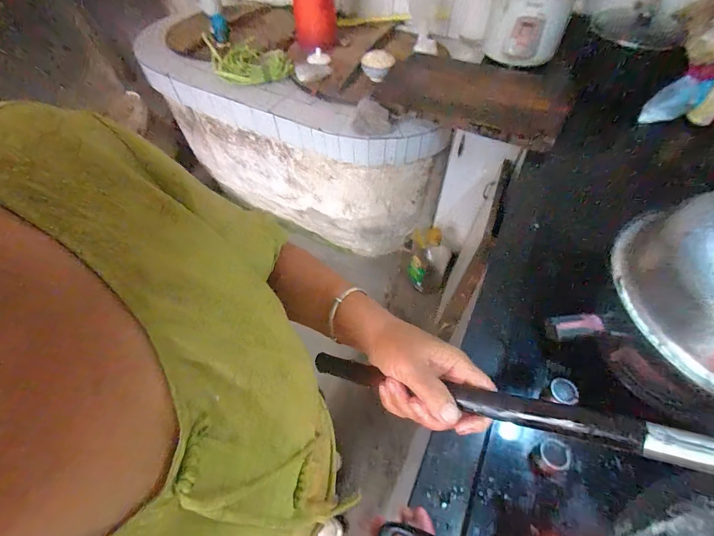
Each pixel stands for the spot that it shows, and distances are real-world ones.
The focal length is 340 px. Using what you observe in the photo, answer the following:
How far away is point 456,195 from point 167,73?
3.959ft

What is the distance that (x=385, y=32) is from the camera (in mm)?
1414

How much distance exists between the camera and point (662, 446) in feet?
0.682

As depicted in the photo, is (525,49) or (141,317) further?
(525,49)

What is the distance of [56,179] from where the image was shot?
0.176 meters

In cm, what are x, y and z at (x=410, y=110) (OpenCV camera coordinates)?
(17.0, -49.5, 107.0)

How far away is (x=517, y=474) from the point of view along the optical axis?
48.0 centimetres

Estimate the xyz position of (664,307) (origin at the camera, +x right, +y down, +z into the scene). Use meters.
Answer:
(0.383, 0.048, 0.426)

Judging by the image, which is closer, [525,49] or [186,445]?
[186,445]

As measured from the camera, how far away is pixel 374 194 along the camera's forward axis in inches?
52.09

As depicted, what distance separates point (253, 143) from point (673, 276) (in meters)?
1.387

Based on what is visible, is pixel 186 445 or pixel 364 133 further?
pixel 364 133

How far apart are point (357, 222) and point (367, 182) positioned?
10.39 inches

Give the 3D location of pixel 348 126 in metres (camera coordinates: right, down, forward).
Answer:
(-0.028, -0.451, 1.090)

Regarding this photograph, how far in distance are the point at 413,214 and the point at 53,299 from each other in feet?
4.487

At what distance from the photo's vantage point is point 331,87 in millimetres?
1246

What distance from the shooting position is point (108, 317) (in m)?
0.178

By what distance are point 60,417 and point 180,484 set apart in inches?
2.63

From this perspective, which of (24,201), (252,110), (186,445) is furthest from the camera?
(252,110)

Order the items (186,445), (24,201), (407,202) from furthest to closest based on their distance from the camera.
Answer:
(407,202), (186,445), (24,201)

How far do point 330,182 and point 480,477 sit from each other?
108.4cm

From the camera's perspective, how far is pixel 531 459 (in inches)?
18.94

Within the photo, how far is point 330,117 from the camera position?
3.680 ft
